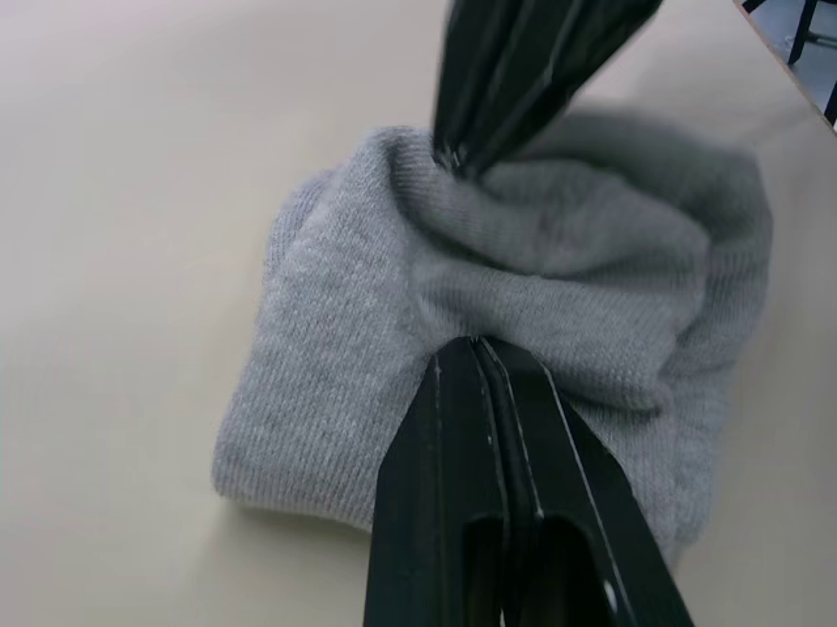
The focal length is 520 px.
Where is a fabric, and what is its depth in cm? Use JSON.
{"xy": [608, 251], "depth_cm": 9.9}
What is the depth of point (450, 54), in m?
0.086
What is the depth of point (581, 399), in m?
0.088
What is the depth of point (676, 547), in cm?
8.1
